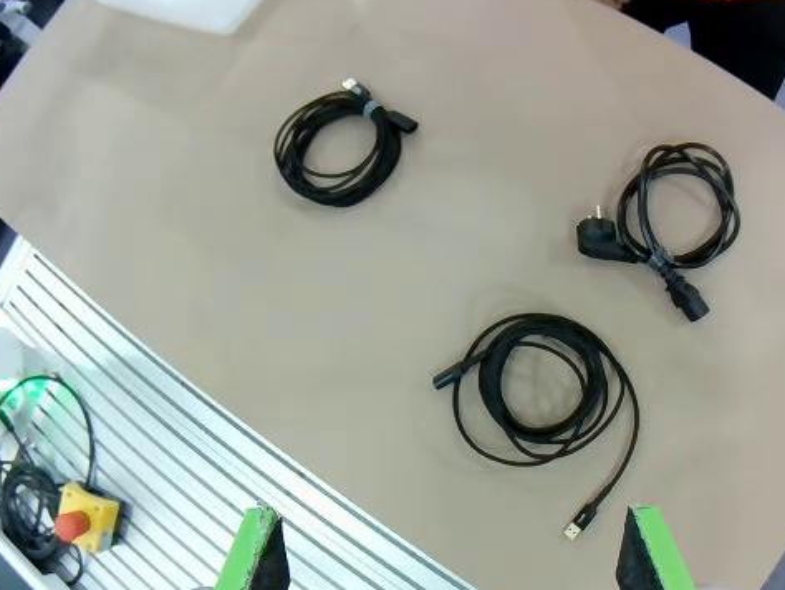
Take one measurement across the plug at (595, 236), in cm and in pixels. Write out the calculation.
Actual span ~ 4.7 cm
Endpoints: (583, 219), (613, 261)
Span in the image = sqrt((613 - 583)**2 + (261 - 219)**2) = 52 px
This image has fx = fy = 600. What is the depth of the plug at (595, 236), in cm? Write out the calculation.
Distance = focal length * actual span / span in the image = 600 * 4.7 / 52 = 54.2 cm
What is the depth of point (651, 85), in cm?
55.5
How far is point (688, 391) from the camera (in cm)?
52.9
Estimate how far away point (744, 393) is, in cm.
52.1
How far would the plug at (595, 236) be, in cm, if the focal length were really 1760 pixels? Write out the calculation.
Distance = focal length * actual span / span in the image = 1760 * 4.7 / 52 = 159.1 cm
